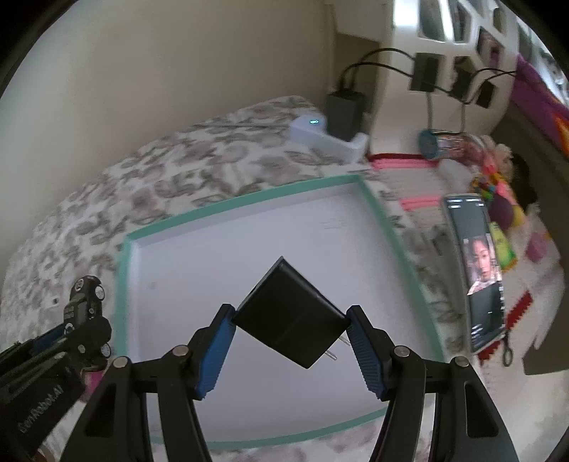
Compute the depth of the spot at pixel <401, 268> in camera coordinates. Use millimeters. Just the number.
Answer:
192
From where this photo was taken, how far away is the spot at pixel <365, 275>? Use millimeters. Just the number.
Answer:
206
What's nearer the camera in this picture, the spot at pixel <149, 200> or the spot at pixel <228, 108>?
Answer:
spot at pixel <149, 200>
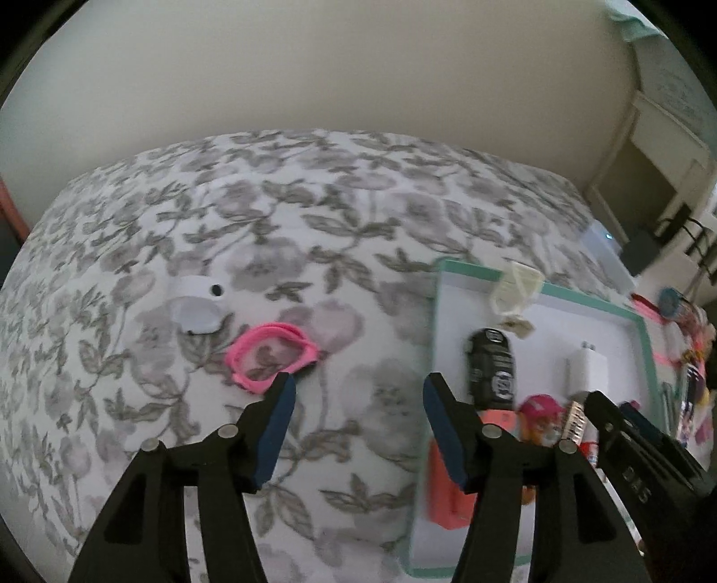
Compute the depth of the spot at pixel <413, 112> in camera coordinates. Use millimeters. Just the number.
Answer:
379
From where this photo was taken, how far away is the spot at pixel <187, 222>? Use millimeters. Just the number.
Answer:
271
What's nearer the camera in this picture, the spot at pixel <456, 266> or the spot at pixel <145, 234>?
Answer:
spot at pixel <456, 266>
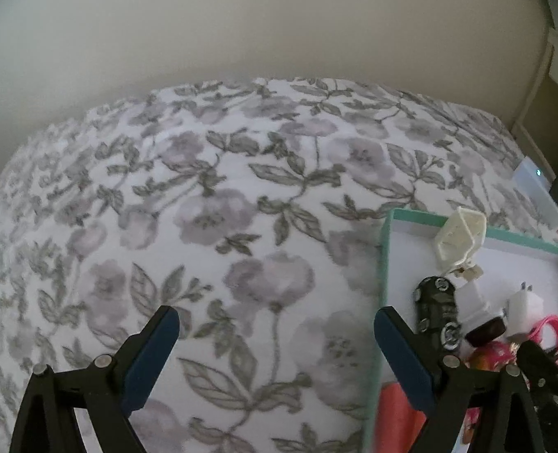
Compute the depth of the spot at pixel <434, 247> in camera coordinates. Use millimeters. Just the number.
Answer:
198
From where this photo was taken, how far away is the spot at pixel <299, 224>? Use millimeters. Just the number.
Answer:
221
What's nearer the camera in this picture, the spot at pixel <234, 178> or the spot at pixel <222, 333>?
Answer:
spot at pixel <222, 333>
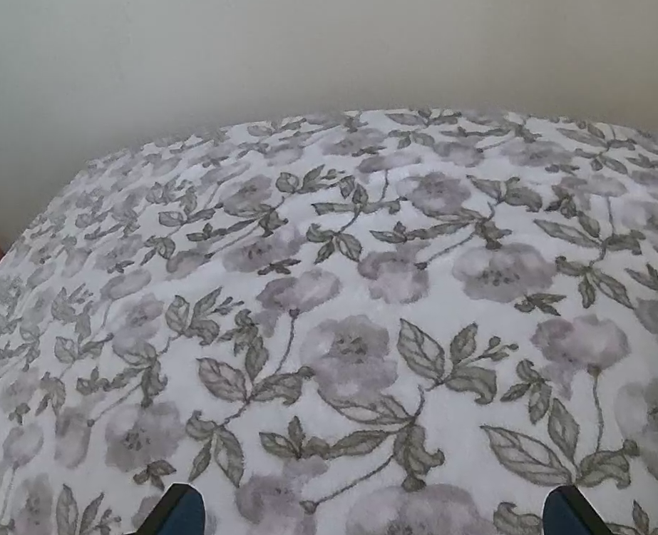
Compute the depth of the spot at pixel <556, 91> in camera coordinates. Use millimeters. Just the number.
Answer:
492
From where this photo was taken, how far away is the spot at pixel <7, 384>? Use millimeters. Just the number.
Answer:
388
What's nearer the camera in this picture, the spot at pixel <465, 211> or the spot at pixel <198, 456>?
Answer:
spot at pixel <198, 456>
